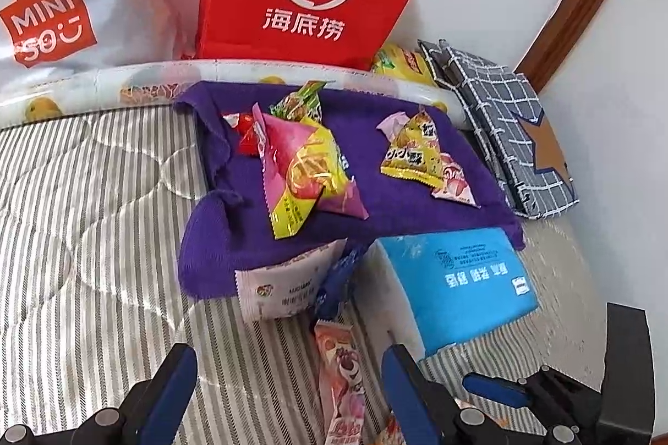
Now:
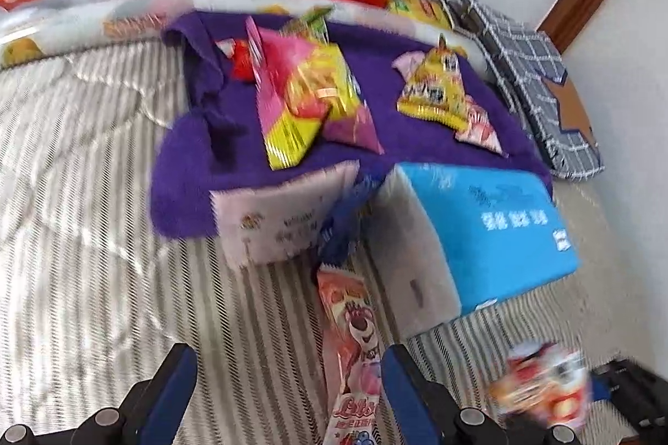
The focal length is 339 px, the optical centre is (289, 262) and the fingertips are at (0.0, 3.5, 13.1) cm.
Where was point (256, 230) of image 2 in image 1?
[267, 296]
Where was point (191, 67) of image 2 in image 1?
[202, 140]
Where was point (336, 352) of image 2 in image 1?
[330, 386]
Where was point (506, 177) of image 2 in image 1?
[471, 236]
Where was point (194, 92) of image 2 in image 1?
[208, 168]
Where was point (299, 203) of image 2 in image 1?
[300, 275]
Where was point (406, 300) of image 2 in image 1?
[384, 345]
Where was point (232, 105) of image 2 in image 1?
[239, 179]
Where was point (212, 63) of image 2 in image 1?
[219, 136]
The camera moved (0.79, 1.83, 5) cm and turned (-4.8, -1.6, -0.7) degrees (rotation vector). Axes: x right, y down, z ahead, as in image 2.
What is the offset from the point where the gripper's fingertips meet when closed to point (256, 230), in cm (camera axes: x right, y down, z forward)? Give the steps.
Match in image 1: (267, 296)
Lens distortion: small
With the camera's turn undone = (267, 296) rotated by (4.8, 1.6, 0.7) degrees = (276, 267)
Disparity in y = 267 - 230 = 37 px
Pixels from centre = 267 - 262 = 5 px
Depth = (focal length * move down - pixels from centre * move ahead) / disparity = (339 * 1.83 - 5 * 5) / 37 = (620.37 - 25) / 37 = 595.37 / 37 = 16.1 cm
Right of the camera = (x - centre x) * depth / focal length = (256 - 289) * 16.1 / 339 = -1.6 cm
Down from the camera = (y - centre y) * depth / focal length = (230 - 262) * 16.1 / 339 = -1.5 cm
Offset = (right, down, depth) - fingertips = (-1.6, -1.5, 16.1) - (0.0, 3.5, 13.1) = (-1.6, -5.0, 3.0) cm
Between the fingers? no
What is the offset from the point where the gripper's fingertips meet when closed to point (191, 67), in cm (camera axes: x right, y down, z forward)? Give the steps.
Match in image 1: (202, 140)
Lens distortion: too large to triangulate
Depth ≈ 20.7 cm
Right of the camera ≈ -7.1 cm
Down from the camera ≈ -14.0 cm
Offset = (right, down, depth) - fingertips = (-7.1, -14.0, 20.7) - (0.0, 3.5, 13.1) = (-7.1, -17.5, 7.6) cm
Between the fingers? no
